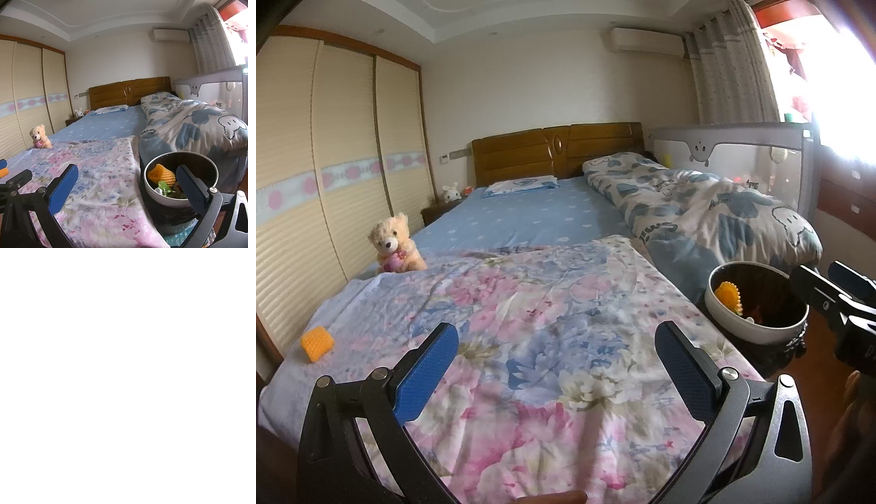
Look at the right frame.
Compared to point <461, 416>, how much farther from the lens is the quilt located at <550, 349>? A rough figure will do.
It's 0.1m farther away.
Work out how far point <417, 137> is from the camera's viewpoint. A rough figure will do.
Roughly 2.1m from the viewpoint.
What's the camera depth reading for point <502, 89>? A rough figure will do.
Roughly 2.0m from the viewpoint.
